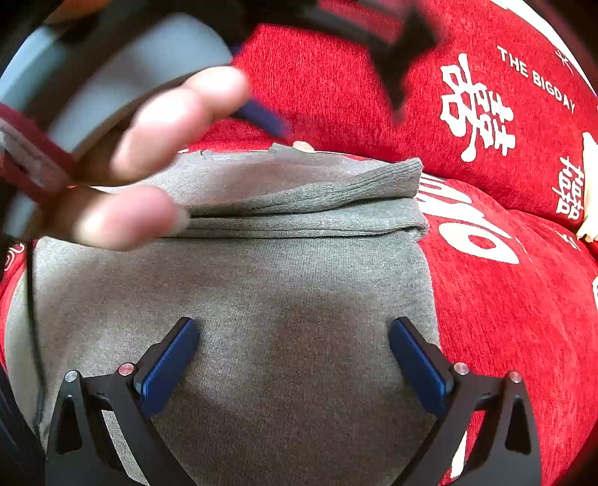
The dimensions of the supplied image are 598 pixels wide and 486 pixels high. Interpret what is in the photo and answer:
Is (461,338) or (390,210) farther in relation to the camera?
(390,210)

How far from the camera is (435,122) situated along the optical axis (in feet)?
0.855

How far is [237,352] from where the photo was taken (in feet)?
0.330

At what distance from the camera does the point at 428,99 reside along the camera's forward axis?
9.57 inches

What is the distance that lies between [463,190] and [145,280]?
447 millimetres

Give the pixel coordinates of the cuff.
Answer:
(392, 180)

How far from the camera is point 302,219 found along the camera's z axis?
156 mm

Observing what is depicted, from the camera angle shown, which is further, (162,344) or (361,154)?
(361,154)

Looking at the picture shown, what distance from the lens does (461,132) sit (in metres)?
0.255

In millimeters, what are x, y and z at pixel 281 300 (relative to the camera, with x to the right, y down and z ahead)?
(-6, 24, 122)

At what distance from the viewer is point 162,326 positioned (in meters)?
0.107

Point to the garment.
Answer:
[299, 280]

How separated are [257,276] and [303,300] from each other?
0.031m

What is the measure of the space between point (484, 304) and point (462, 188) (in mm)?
288

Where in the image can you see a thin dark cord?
[32, 318]

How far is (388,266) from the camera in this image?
0.137 meters

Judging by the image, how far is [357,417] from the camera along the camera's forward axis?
0.255 ft

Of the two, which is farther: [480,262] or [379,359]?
[480,262]

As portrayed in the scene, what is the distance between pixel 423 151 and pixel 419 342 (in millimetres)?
342

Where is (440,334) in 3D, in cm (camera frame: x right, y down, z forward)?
(8.6, 4.6, 10.8)
